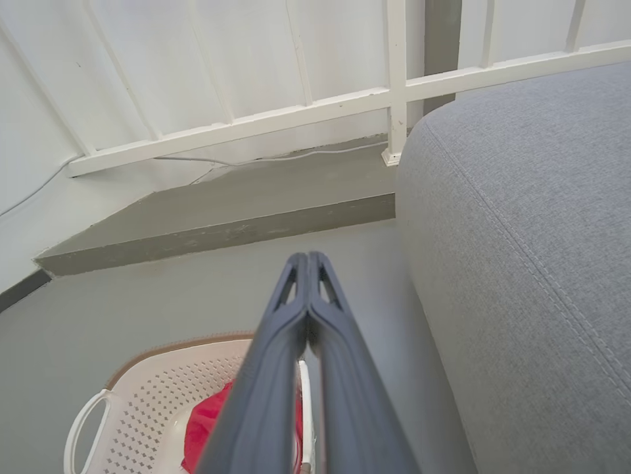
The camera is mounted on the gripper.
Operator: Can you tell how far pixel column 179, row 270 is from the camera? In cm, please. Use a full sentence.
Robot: In this image, the depth of pixel column 179, row 270 is roughly 79.9cm.
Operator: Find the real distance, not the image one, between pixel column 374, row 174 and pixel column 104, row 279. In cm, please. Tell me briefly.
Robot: Straight-line distance, pixel column 374, row 174 to pixel column 104, row 279: 76.9cm.
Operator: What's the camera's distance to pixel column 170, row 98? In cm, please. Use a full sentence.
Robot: From the viewpoint of this photo, pixel column 170, row 98 is 92.5cm away.
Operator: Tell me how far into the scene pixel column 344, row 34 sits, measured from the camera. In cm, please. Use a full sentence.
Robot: From where the picture was taken, pixel column 344, row 34 is about 85.0cm away.
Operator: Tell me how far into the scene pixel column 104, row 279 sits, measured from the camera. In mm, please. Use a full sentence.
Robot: From the viewpoint of this photo, pixel column 104, row 279 is 827mm away.
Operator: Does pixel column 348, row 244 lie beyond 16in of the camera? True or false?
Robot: true
